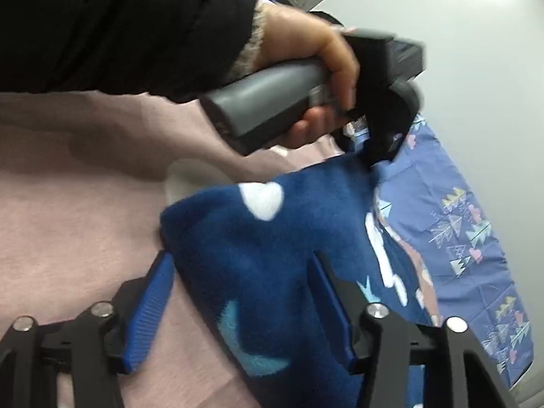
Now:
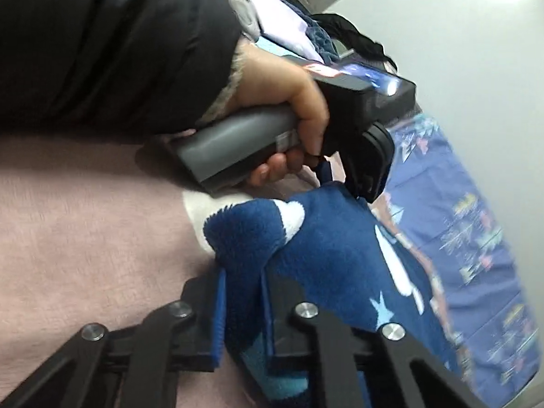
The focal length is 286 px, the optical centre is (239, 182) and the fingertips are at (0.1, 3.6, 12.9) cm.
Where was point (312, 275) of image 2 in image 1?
[301, 256]
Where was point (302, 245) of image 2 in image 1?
[290, 223]
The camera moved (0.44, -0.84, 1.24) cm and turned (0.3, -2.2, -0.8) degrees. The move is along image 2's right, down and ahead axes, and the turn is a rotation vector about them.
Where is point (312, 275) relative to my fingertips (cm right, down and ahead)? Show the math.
Same point in image 1: (301, 256)
Lens distortion: too large to triangulate
Depth ≈ 12.0 cm
Right of the camera ≈ 3.3 cm
Down from the camera ≈ 4.2 cm
Offset = (right, down, depth) - fingertips = (3.3, 4.2, 12.0) - (0.1, 3.6, 12.9) = (3.2, 0.6, -0.9) cm
If I closed now, would that point be between the fingertips? maybe
